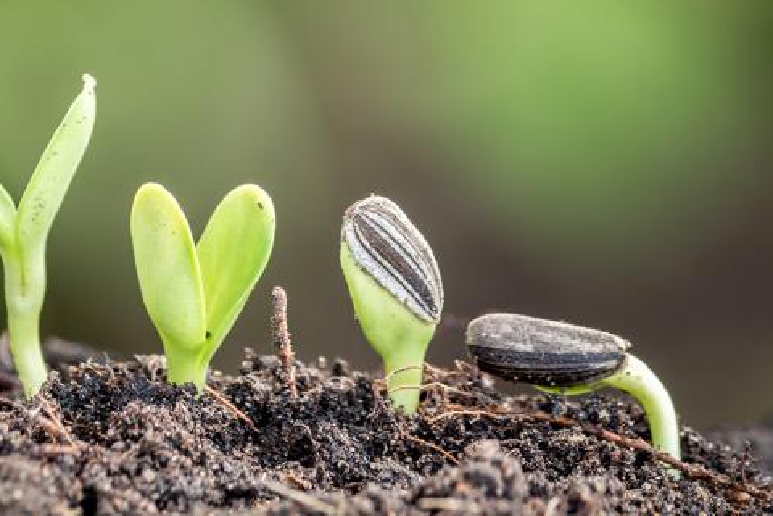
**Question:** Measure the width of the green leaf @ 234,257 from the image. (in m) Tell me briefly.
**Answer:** roughly 0.006 m

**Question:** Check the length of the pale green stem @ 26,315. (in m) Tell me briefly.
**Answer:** Somewhere around 0.012 m.

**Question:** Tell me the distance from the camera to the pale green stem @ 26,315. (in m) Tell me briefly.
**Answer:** Somewhere near 0.165 m.

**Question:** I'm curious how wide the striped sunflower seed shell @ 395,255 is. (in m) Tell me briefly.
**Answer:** It's about 0.005 m across.

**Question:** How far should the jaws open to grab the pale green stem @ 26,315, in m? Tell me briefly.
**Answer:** Probably around 0.003 m.

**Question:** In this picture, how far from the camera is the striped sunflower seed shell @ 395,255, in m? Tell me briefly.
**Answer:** I'd estimate 0.164 m.

